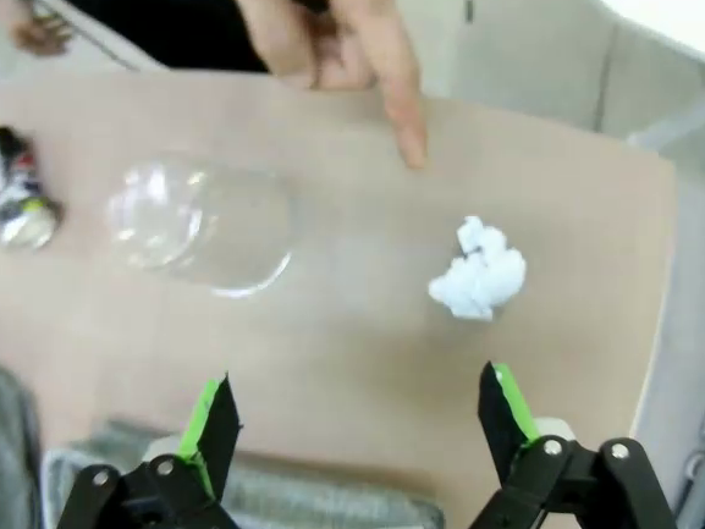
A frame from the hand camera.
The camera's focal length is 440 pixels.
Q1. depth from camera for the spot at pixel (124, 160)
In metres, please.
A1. 0.318

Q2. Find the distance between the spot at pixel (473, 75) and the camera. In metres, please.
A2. 1.162

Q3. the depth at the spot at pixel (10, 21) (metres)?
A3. 0.409

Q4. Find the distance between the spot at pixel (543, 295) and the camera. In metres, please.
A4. 0.281

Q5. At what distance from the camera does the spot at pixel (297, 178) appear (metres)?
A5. 0.301

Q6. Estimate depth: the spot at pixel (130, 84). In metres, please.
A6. 0.321

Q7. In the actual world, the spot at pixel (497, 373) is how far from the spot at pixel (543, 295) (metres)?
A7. 0.177

